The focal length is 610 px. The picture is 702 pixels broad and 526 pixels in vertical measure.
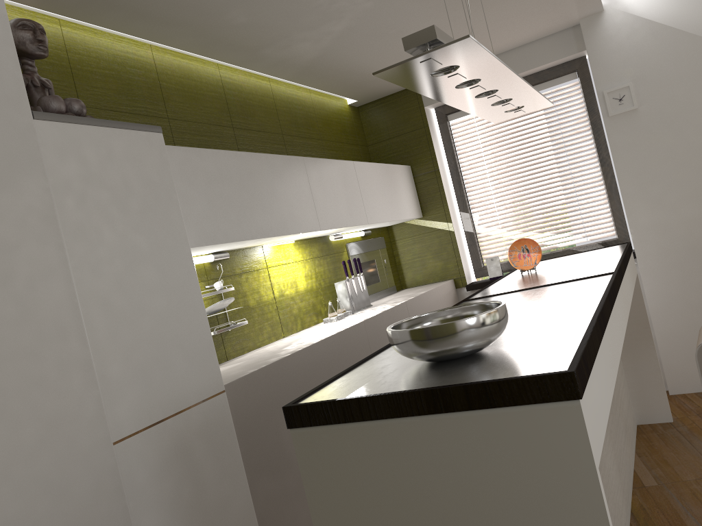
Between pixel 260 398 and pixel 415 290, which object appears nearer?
pixel 260 398

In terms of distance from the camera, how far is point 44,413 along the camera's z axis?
1637mm

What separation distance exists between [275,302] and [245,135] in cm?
99

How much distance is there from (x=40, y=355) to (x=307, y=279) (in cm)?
225

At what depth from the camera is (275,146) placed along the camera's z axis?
3.84 meters

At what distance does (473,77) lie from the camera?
89.6 inches

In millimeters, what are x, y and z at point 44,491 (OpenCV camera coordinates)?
(-802, 599, 1593)

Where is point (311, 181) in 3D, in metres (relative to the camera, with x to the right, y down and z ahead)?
(-0.22, -0.47, 3.47)

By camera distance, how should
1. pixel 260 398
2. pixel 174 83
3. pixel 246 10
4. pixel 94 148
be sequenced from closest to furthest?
pixel 94 148 < pixel 260 398 < pixel 246 10 < pixel 174 83

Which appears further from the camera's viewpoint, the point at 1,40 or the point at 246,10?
the point at 246,10

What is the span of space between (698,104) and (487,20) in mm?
1493

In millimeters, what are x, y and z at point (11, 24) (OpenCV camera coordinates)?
(-1203, -848, 2157)

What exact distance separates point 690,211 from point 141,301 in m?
3.59

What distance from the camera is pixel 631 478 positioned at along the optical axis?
3067 mm

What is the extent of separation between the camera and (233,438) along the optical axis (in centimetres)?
226

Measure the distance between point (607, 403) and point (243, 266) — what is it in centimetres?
224

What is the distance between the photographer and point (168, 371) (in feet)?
6.75

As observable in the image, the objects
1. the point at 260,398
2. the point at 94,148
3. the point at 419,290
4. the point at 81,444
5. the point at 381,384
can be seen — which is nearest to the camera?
the point at 381,384

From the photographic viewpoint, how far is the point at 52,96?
2111mm

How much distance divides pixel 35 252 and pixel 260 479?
1.21m

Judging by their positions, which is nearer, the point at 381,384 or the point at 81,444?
the point at 381,384

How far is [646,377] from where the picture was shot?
12.3ft

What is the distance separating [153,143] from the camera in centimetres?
222
